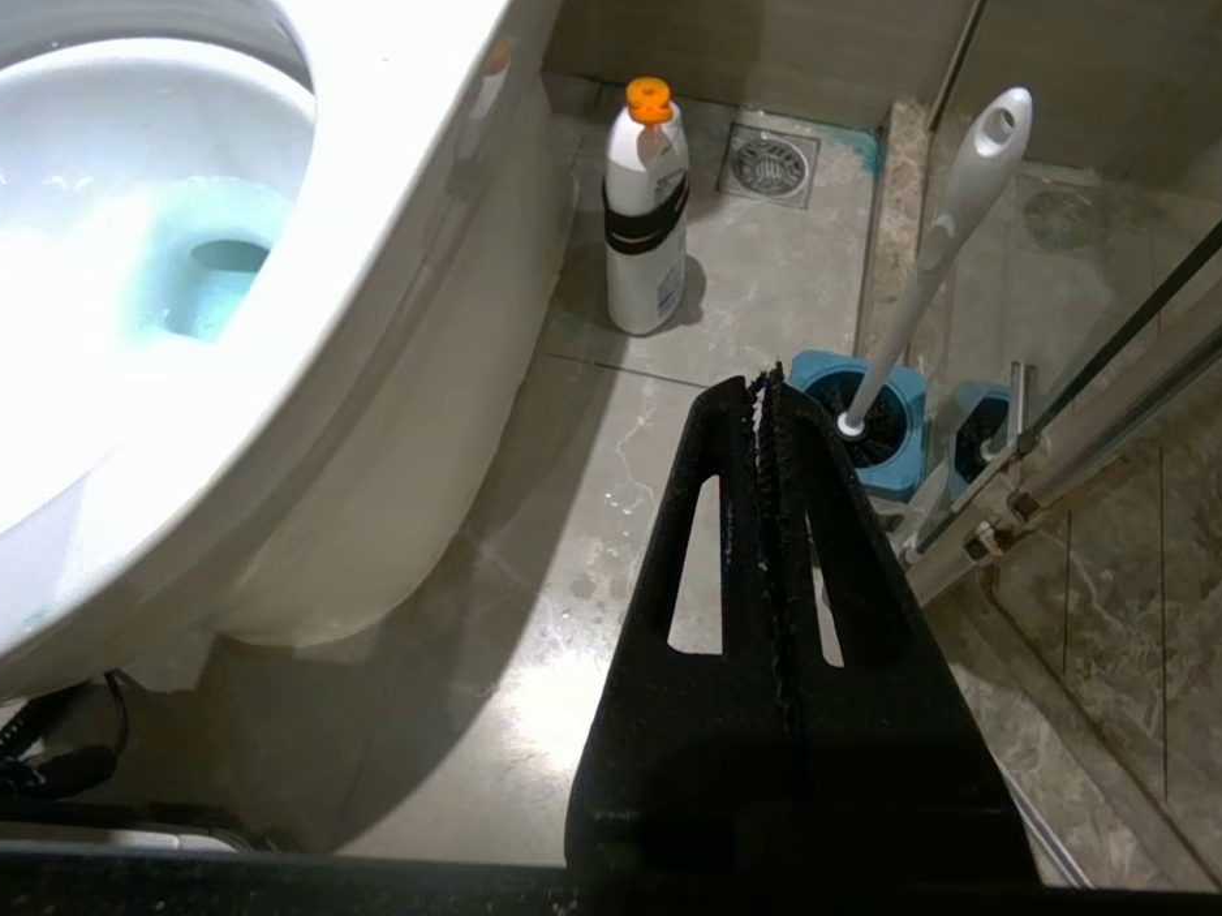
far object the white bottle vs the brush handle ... The white bottle
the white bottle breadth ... 0.064 m
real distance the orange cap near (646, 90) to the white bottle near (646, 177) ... 0.065 m
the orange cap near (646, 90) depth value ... 0.579 m
